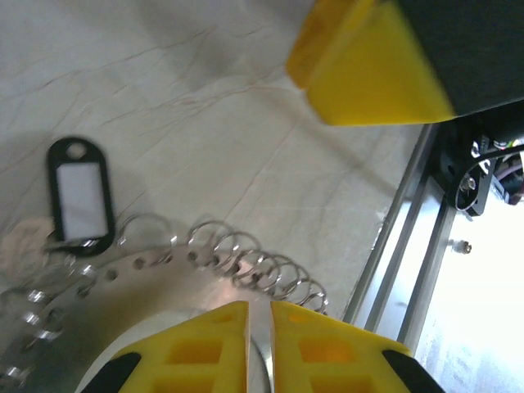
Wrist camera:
Length of the black key tag @ 77,167? Answer: Roughly 1.9 in.
